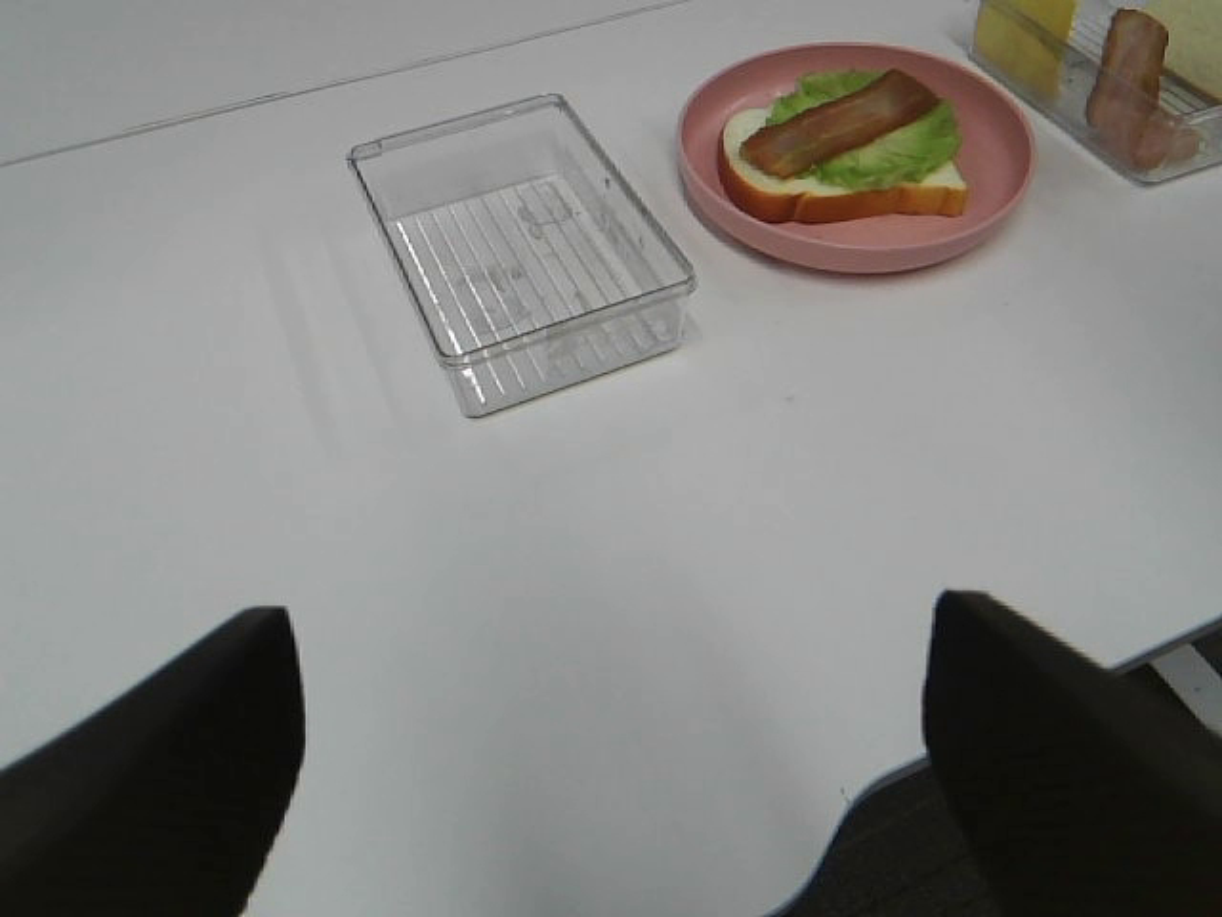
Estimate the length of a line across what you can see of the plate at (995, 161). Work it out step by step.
True size: about 20.3 cm
Edge pixels: (680, 158), (1033, 158)
Size in the image = 1033 - 680 = 353 px
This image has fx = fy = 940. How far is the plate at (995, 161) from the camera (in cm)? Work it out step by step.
Depth = focal length * true size / size in the image = 940 * 20.3 / 353 = 54.1 cm
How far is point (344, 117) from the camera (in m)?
0.648
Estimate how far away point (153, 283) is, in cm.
54.0
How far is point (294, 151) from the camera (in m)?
0.623
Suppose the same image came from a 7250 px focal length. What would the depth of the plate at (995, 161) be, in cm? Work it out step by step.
Depth = focal length * true size / size in the image = 7250 * 20.3 / 353 = 416.9 cm
